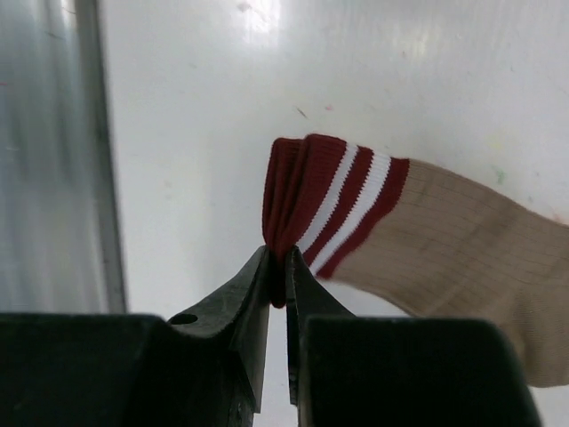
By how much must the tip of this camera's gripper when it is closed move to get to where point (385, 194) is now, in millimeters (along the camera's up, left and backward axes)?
(27, -53, -28)

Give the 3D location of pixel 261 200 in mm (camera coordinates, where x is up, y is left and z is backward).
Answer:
(6, 17, -202)

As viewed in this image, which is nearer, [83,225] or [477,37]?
[477,37]

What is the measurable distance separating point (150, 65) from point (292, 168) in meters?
0.103

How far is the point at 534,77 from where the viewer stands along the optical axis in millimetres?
162

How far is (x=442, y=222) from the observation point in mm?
179

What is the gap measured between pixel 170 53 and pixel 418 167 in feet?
0.470

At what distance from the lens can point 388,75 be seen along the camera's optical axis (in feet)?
0.563

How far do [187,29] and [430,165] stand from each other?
0.143 meters

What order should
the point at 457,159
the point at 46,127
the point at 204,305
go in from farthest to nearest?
1. the point at 46,127
2. the point at 457,159
3. the point at 204,305

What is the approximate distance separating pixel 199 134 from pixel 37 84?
100 mm

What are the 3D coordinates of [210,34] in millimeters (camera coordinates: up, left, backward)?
(92, 42, -179)

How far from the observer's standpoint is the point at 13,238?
23.6 centimetres

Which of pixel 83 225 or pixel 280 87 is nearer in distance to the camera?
pixel 280 87

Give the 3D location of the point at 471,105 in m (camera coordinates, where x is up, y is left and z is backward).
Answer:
(0.052, -0.088, -0.170)

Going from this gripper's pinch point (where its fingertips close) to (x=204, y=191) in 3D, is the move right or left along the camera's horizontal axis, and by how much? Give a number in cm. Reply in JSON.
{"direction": "left", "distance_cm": 4.6}

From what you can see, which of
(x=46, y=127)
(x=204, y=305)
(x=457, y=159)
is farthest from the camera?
(x=46, y=127)

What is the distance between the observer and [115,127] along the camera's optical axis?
0.203 m

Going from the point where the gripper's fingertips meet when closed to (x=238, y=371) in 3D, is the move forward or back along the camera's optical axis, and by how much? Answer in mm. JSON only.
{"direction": "back", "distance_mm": 72}

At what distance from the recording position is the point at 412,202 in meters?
0.178

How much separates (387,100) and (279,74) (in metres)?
0.056

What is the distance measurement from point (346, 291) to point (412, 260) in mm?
45

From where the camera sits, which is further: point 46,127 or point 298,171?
point 46,127

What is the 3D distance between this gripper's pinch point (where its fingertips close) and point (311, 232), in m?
0.031

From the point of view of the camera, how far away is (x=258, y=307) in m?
0.113

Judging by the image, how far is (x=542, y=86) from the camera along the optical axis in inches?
6.40

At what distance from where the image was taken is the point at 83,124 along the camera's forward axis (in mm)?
203
